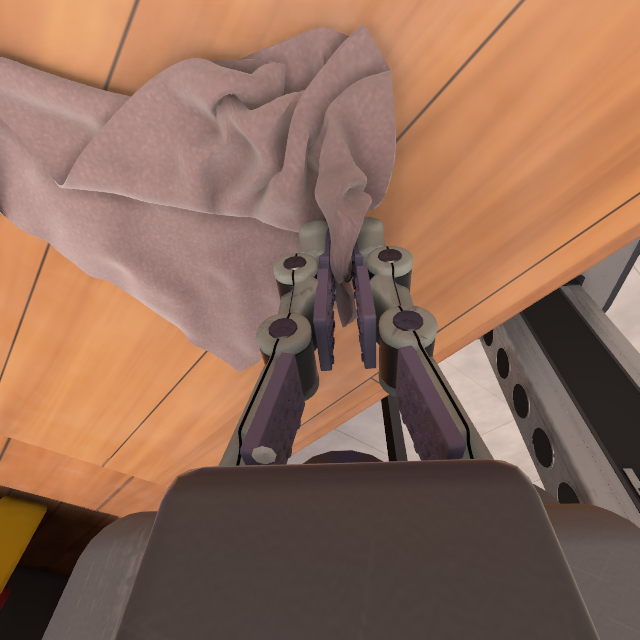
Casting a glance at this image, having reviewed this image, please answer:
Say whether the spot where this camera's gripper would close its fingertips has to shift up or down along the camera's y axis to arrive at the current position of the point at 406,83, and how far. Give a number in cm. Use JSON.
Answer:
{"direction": "up", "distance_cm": 7.8}

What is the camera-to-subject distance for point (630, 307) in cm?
113.6

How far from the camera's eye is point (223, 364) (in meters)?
0.27

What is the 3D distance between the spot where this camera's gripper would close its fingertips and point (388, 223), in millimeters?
69

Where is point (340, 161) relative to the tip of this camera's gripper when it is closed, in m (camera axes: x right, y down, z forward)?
(-0.002, -0.035, -0.011)

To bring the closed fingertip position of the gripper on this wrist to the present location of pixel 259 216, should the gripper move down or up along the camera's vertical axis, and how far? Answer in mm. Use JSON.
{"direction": "up", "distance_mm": 28}

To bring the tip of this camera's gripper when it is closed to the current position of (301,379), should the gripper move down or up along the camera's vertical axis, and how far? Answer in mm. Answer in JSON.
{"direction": "down", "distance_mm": 37}

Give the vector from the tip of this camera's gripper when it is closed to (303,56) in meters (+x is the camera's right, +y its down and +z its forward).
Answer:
(-0.015, -0.084, 0.006)

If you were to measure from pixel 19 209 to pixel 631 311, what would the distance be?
4.882 feet

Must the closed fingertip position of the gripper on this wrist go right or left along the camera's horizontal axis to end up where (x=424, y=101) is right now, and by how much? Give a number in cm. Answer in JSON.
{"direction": "right", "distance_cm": 3.6}

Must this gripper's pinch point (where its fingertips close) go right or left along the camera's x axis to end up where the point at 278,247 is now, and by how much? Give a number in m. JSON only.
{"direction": "left", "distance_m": 0.032}

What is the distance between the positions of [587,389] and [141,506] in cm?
67.9

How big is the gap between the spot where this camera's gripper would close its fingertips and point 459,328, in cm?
13.6

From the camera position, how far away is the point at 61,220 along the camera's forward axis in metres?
0.19

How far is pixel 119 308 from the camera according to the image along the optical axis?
9.30 inches

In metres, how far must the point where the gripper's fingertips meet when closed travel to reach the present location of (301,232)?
0.02

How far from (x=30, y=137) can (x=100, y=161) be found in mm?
40

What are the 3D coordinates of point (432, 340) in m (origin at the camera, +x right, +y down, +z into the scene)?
(0.028, 0.005, 0.092)

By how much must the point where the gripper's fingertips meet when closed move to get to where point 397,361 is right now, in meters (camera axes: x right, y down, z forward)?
(0.012, 0.031, -0.043)

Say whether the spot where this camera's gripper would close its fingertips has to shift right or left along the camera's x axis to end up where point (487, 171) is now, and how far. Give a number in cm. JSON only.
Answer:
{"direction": "right", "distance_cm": 7.1}
